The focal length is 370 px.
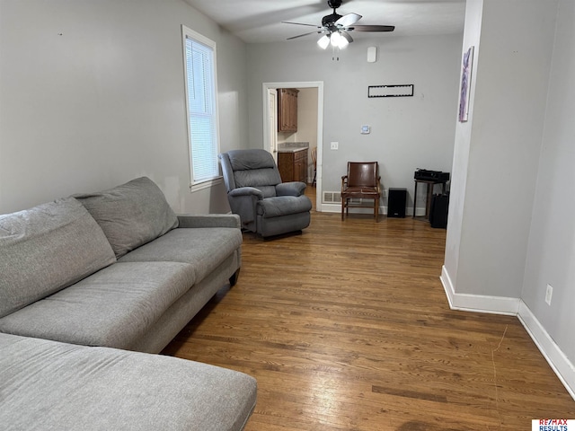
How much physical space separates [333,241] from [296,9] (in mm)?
2677

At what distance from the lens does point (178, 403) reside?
3.55 ft

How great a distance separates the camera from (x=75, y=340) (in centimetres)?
149

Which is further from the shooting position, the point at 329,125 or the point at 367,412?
the point at 329,125

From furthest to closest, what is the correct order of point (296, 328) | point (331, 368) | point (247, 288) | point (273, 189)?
point (273, 189) > point (247, 288) > point (296, 328) > point (331, 368)

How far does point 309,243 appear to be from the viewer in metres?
4.39

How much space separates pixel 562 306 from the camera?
6.63 feet

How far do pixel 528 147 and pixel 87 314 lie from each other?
2728mm

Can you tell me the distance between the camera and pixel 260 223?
4363mm

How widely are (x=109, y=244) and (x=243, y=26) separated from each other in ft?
12.3

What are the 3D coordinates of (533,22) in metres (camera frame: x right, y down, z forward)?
(1.52, -1.20, 2.30)

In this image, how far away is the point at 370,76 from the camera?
18.2 feet

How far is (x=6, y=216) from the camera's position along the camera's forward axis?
1.83 metres

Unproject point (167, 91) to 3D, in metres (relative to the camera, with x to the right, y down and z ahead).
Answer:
(-1.20, -1.24, 3.71)

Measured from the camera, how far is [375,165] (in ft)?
18.7

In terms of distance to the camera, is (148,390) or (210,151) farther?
(210,151)

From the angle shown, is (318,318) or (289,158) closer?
(318,318)

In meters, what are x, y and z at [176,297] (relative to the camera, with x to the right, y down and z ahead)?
(-0.61, 0.45, 2.03)

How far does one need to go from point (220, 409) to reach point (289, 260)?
2.70 m

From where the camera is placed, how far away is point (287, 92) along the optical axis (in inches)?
305

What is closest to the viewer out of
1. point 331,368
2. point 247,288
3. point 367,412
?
point 367,412

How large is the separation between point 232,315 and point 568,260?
81.7 inches

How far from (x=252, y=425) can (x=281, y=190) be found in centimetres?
345
